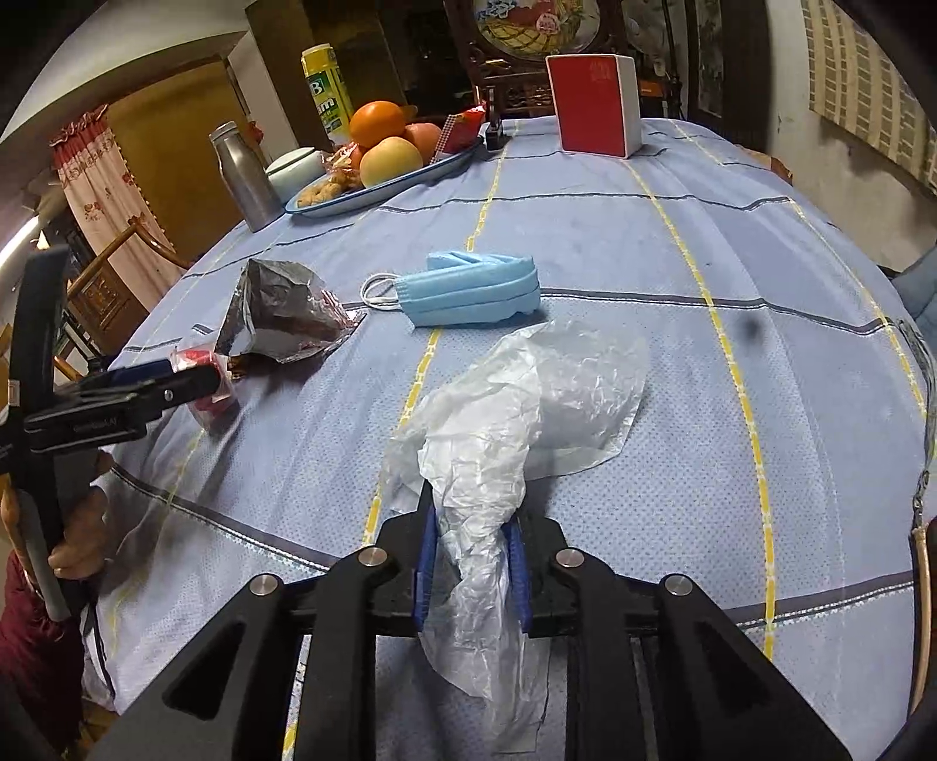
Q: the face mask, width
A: Best guess: 0.040m.
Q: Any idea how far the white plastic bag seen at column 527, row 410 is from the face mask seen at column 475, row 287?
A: The distance is about 0.081m.
